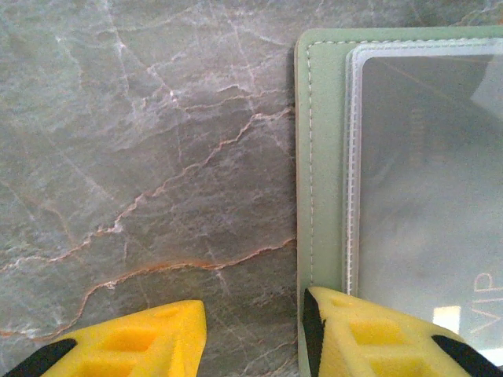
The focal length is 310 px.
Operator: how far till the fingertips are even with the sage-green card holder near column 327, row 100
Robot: 0.7 inches
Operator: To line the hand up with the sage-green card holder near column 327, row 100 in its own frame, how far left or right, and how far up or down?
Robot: Right 0.8 inches and up 2.3 inches
